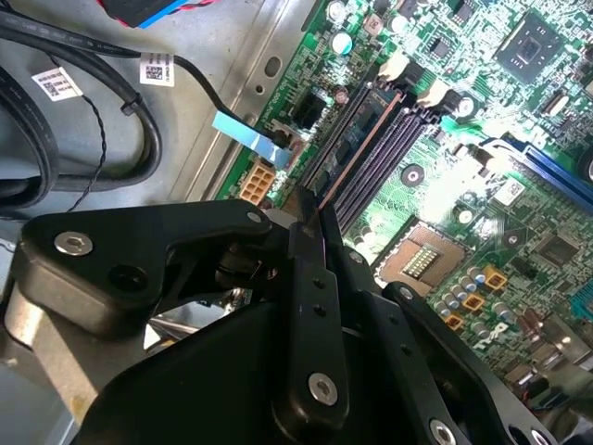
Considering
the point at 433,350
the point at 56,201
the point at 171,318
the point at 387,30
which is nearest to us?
the point at 433,350

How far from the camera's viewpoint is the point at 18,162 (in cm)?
18.3

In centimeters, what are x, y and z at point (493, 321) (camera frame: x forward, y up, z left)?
(23.6, -6.5, -12.9)

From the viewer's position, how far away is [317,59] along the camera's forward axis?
0.515 ft

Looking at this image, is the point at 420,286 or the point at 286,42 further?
the point at 420,286

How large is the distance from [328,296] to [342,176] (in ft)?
0.306

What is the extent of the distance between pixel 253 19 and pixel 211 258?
116 millimetres

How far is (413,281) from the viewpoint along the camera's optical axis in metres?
0.215

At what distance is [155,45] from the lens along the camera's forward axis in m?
0.163

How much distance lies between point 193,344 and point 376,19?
143 mm

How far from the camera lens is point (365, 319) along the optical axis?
0.302 ft

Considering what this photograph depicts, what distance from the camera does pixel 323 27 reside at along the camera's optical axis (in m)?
0.152

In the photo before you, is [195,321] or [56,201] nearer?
[56,201]

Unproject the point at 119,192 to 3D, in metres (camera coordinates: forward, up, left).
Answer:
(0.197, 0.016, 0.095)

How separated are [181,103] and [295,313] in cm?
13.7

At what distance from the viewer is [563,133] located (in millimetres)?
178

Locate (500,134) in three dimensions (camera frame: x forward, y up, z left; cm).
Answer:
(17.7, 4.2, -10.0)

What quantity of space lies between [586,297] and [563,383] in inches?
2.27

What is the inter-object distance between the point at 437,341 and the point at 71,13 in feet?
0.614

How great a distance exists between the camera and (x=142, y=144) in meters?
0.186

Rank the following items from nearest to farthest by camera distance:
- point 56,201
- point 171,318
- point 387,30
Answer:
point 387,30 < point 56,201 < point 171,318

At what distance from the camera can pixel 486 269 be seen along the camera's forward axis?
0.213 metres
